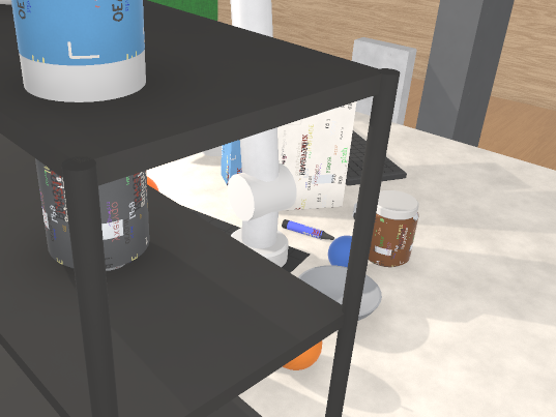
Pick the farther one: the spot at pixel x=114, y=99 or the jar near x=393, y=229. the jar near x=393, y=229
What's the z-distance of the spot at pixel x=154, y=273 from the camera? 39.5cm
am i right that the spot at pixel x=510, y=257 is further from camera than the spot at pixel x=363, y=360 yes
The marker near x=306, y=230 — depth? 102.4cm
Can you tell how far the spot at pixel x=479, y=66 is from the camera? 189.4cm
How far back from the lens is the spot at pixel x=38, y=119? 22.7cm
How far does the camera sit from the spot at pixel x=71, y=224? 20.3cm
